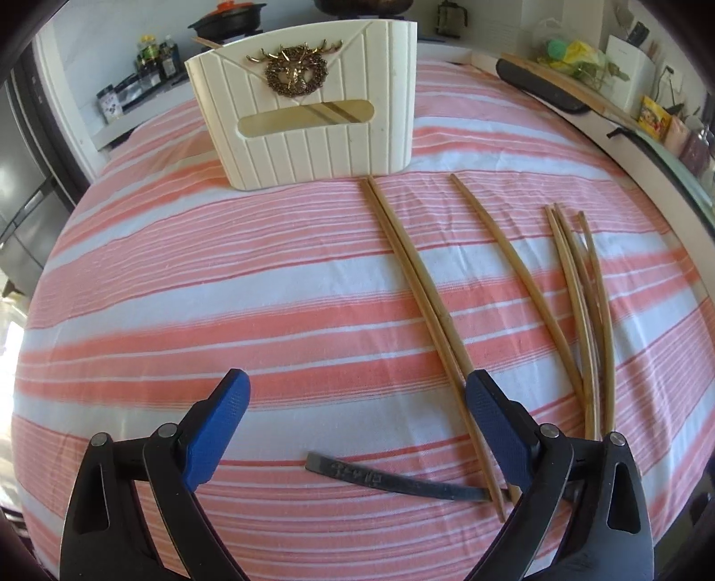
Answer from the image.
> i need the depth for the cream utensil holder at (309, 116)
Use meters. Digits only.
0.156
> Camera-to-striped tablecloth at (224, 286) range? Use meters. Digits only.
0.155
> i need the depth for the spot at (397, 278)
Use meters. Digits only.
0.152
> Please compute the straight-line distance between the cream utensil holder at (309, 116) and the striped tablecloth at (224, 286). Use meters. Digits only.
0.125
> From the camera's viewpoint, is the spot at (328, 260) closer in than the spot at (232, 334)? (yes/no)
No
